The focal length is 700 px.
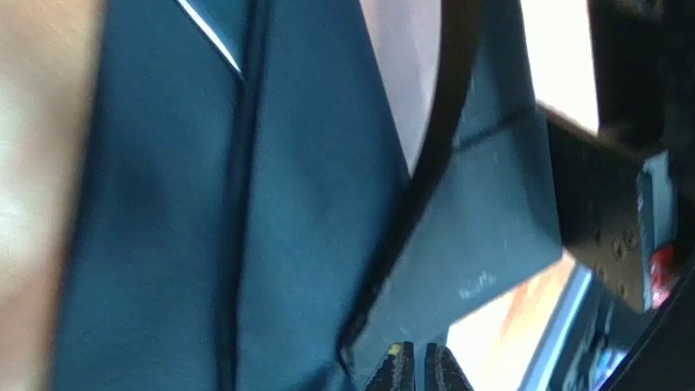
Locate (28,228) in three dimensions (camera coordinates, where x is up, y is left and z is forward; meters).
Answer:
(-0.006, 0.052, 0.120)

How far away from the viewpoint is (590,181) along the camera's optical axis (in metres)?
0.180

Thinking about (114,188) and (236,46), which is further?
(236,46)

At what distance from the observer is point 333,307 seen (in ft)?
0.652

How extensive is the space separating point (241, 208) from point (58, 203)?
0.148 ft

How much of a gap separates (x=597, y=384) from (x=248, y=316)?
0.392m

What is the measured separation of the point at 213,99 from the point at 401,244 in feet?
0.219

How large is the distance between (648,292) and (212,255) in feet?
0.366

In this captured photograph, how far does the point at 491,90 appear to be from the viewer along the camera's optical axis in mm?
178

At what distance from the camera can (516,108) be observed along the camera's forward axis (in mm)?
184

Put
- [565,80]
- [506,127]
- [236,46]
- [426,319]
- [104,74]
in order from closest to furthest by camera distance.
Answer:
[104,74] < [236,46] < [506,127] < [426,319] < [565,80]

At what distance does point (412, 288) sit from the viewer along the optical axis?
0.647 ft

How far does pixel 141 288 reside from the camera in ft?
0.464

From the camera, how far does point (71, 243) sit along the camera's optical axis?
127 mm

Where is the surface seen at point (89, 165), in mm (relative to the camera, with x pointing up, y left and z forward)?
(5, 44, 127)

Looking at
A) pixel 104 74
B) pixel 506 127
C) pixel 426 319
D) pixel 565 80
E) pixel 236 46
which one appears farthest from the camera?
pixel 565 80

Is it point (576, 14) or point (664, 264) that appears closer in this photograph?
point (664, 264)

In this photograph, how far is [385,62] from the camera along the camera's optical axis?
20.6 cm

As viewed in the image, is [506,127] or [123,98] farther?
[506,127]

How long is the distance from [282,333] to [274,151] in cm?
4.9

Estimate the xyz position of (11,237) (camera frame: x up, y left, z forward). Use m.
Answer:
(-0.007, 0.054, 0.117)

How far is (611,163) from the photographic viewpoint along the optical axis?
0.550ft
